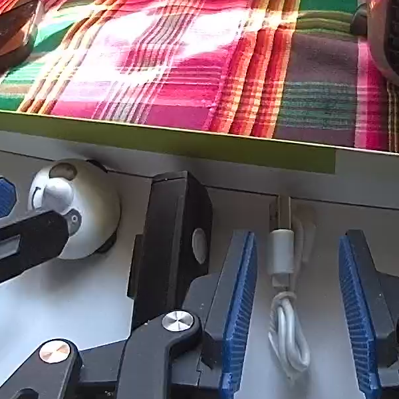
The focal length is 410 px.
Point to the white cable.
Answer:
(287, 325)

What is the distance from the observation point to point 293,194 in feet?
0.500

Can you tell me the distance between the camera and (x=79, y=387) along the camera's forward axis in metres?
0.076

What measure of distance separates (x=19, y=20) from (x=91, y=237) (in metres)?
0.215

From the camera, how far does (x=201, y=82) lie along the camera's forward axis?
206 millimetres

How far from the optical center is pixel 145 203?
6.82 inches

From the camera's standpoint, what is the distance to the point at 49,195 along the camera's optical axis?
15.6cm

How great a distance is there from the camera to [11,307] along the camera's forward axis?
0.545 ft

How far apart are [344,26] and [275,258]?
15.0 cm

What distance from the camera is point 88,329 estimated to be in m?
0.153

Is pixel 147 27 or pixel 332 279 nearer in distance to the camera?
pixel 332 279

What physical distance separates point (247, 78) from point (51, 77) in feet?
0.417

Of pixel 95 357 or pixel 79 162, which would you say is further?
pixel 79 162

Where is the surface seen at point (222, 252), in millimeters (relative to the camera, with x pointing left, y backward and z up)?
(-8, -155, -20)

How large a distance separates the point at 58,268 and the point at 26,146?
6.7 centimetres

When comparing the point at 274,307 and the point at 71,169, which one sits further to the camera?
the point at 71,169

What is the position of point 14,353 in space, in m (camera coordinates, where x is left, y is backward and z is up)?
(0.082, -0.155, -0.067)

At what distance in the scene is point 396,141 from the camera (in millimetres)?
161
